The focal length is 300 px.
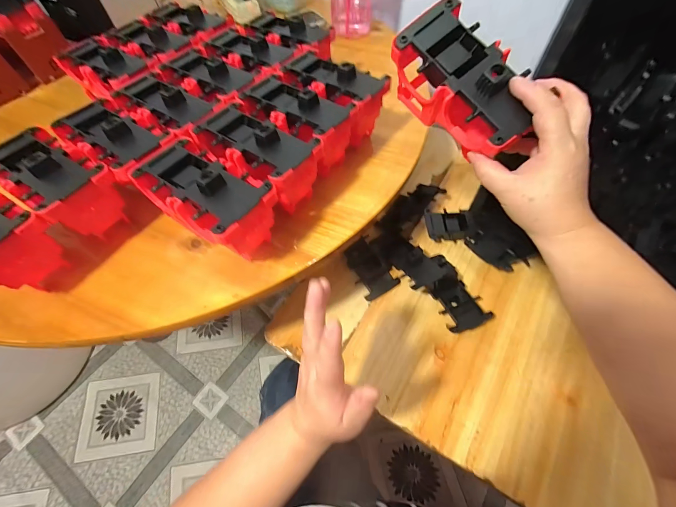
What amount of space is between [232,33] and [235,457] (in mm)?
614

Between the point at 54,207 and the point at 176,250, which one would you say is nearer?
the point at 54,207

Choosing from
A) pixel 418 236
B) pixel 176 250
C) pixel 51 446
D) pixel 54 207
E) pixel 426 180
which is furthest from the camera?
pixel 51 446

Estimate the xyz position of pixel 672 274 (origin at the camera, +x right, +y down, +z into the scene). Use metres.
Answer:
(0.549, 0.035, 0.494)

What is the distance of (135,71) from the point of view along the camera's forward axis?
444 mm

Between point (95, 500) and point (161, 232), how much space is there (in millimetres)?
932

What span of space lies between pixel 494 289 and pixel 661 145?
31.6 centimetres

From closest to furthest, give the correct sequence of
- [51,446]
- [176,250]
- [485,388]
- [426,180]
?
[176,250]
[485,388]
[426,180]
[51,446]

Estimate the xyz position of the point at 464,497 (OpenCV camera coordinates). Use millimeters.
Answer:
(332, 641, 789)

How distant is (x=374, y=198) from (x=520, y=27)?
21.31 inches

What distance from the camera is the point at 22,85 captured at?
22.75 inches

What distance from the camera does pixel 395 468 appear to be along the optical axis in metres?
0.840

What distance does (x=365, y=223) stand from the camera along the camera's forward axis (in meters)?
0.395

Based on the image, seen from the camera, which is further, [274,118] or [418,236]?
[418,236]

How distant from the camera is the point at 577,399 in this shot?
0.427 meters

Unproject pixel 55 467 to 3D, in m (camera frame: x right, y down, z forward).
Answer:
(-0.807, 0.611, 0.856)

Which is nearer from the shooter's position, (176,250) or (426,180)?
(176,250)

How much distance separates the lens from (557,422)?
41.9 cm

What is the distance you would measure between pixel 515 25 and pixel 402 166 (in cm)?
46.8

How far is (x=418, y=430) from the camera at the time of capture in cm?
41.8

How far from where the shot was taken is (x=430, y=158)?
696mm

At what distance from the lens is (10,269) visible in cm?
30.4

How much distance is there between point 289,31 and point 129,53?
9.98 inches
